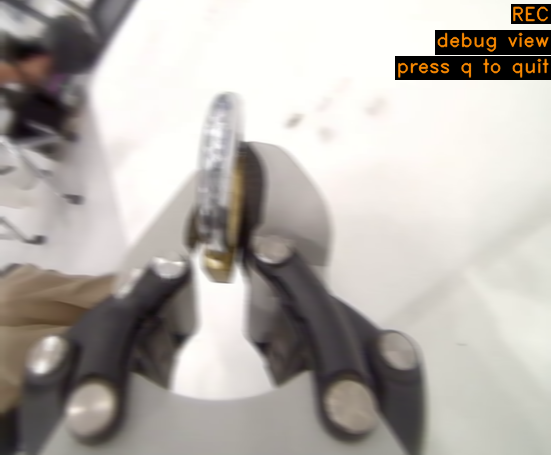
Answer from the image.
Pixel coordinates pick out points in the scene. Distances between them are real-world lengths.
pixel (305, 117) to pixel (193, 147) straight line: 4 inches
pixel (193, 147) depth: 10 inches
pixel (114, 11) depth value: 35 inches
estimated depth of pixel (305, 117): 7 inches
